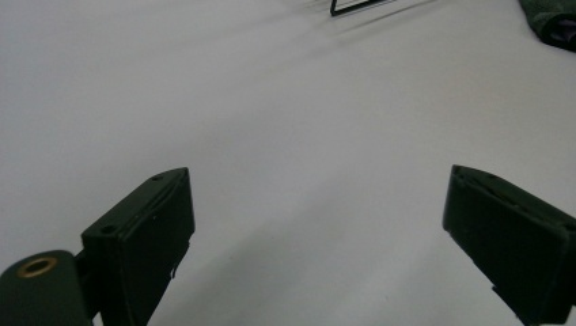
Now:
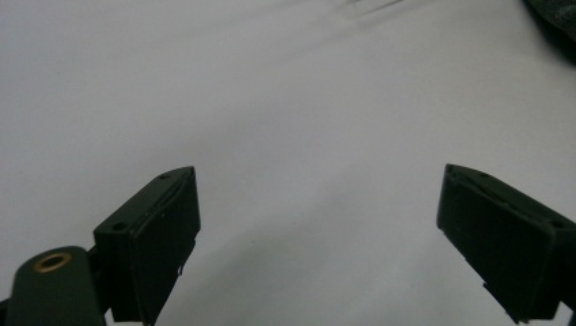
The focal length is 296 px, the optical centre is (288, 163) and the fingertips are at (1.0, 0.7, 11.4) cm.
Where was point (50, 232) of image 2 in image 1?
[33, 240]
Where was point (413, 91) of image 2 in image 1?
[395, 104]
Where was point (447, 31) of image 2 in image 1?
[427, 47]
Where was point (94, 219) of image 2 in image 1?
[80, 225]
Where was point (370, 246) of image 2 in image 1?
[361, 252]
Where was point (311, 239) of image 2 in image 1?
[300, 247]
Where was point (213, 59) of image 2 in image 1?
[198, 71]
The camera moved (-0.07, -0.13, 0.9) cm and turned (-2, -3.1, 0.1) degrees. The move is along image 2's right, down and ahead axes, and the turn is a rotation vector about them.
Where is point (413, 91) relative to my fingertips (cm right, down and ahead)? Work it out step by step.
Match in image 1: (395, 104)
Lens distortion: small
Without the rotation = (395, 104) rotated by (2, 3.1, -0.1) degrees = (414, 92)
Disparity in x = 414 - 413 = 1 px, too small to triangulate
Depth ≈ 20.5 cm
Right of the camera = (x - centre x) × depth / focal length = (413 - 288) × 20.5 / 296 = 8.7 cm
Down from the camera = (y - centre y) × depth / focal length = (91 - 163) × 20.5 / 296 = -5.0 cm
From the fingertips = (right, down, depth) - fingertips = (8.7, -5.0, 20.5) - (1.0, 0.7, 11.4) = (7.7, -5.7, 9.1) cm
Between the fingers? no
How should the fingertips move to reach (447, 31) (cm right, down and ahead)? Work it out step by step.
Match in image 1: (427, 47)
Lens distortion: small
Without the rotation = (427, 47) rotated by (2, 3.1, -0.1) degrees = (449, 31)
Disparity in x = 449 - 447 = 2 px, too small to triangulate
Depth ≈ 25.6 cm
Right of the camera ≈ 13.9 cm
Down from the camera ≈ -11.5 cm
From the fingertips = (right, down, depth) - fingertips = (13.9, -11.5, 25.6) - (1.0, 0.7, 11.4) = (12.9, -12.2, 14.2) cm
Between the fingers? no
